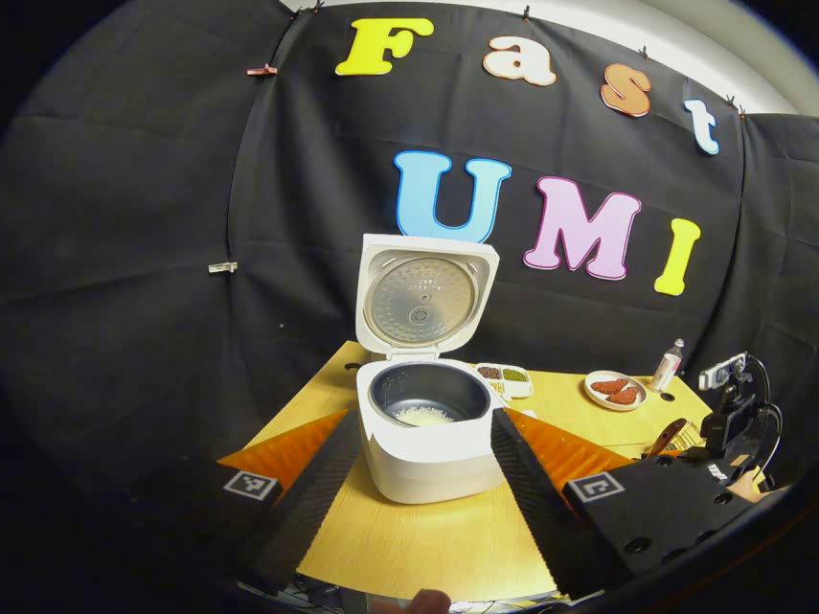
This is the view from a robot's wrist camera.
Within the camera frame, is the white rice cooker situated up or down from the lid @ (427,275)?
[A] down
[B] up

A

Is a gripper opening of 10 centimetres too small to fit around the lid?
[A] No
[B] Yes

B

